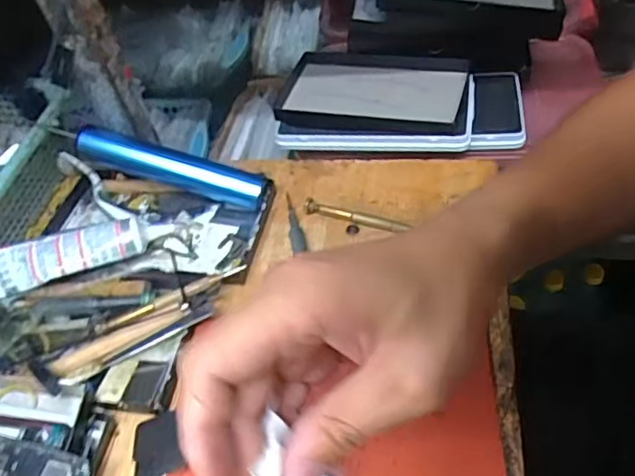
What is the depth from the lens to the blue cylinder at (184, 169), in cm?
48.0
